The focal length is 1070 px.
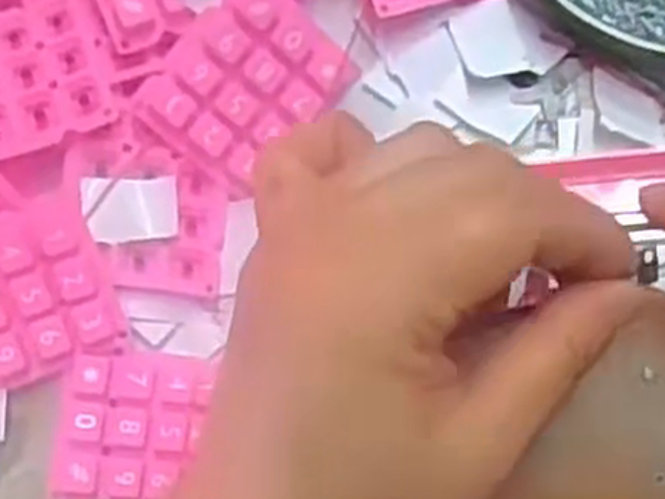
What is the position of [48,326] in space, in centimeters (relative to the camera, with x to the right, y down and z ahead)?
(-8.6, 2.4, 33.5)

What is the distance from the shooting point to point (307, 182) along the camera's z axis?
272 millimetres

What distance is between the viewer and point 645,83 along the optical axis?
34.6 cm

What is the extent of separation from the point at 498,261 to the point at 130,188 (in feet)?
0.514

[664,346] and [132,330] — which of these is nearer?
[664,346]

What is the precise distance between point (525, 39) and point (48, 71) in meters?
0.150

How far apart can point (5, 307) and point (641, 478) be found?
19.4cm

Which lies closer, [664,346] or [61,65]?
[664,346]

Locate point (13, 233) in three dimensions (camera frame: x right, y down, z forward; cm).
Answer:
(-9.3, -0.4, 32.8)

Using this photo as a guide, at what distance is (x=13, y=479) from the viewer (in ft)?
1.116

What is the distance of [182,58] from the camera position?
349 mm

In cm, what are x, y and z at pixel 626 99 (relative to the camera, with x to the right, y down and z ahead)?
(9.4, -4.8, 34.4)

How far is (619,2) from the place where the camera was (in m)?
0.349

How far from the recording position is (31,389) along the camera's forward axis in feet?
1.130

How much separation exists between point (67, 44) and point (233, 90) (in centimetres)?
5.4

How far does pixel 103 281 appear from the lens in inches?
13.35

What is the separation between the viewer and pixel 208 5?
1.143 feet

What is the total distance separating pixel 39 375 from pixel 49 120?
0.256 ft

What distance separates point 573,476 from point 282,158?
115 millimetres

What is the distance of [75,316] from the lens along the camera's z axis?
33.1cm
